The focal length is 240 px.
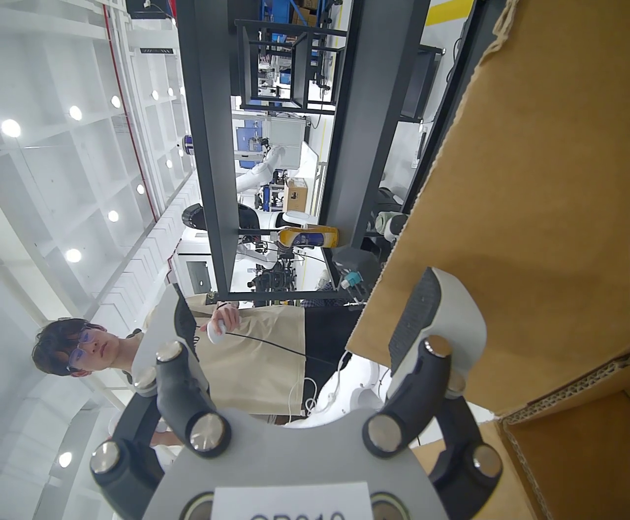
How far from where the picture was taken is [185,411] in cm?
6.3

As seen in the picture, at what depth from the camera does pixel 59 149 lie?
324.1 centimetres

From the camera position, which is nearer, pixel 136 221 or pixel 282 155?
pixel 282 155

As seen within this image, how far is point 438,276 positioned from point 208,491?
0.09 m

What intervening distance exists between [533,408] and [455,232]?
0.452ft

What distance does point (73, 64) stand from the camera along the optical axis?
3164mm

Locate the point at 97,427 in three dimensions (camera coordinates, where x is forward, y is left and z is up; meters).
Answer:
(3.873, 3.745, -2.946)

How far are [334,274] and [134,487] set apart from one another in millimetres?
669

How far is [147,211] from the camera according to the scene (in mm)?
5023

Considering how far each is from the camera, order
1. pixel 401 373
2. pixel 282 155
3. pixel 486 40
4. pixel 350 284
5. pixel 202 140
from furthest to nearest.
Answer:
pixel 282 155, pixel 486 40, pixel 202 140, pixel 350 284, pixel 401 373

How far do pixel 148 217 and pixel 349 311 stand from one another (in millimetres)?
5648

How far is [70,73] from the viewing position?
3142 mm

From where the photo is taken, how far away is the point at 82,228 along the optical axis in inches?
146.96

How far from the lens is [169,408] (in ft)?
0.21

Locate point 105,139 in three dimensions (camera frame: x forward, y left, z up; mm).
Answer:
(3986, 3677, 2137)

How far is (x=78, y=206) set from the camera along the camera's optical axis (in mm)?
3659

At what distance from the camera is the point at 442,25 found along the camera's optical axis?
1.17m

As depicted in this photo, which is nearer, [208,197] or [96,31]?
[208,197]

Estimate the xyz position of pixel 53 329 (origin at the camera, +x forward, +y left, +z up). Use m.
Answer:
(0.661, 0.773, -0.209)

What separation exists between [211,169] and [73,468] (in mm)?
5826

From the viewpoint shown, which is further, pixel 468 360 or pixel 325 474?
pixel 468 360

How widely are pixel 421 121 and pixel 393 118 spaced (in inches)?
51.63

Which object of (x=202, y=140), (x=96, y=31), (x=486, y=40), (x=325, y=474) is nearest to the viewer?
(x=325, y=474)
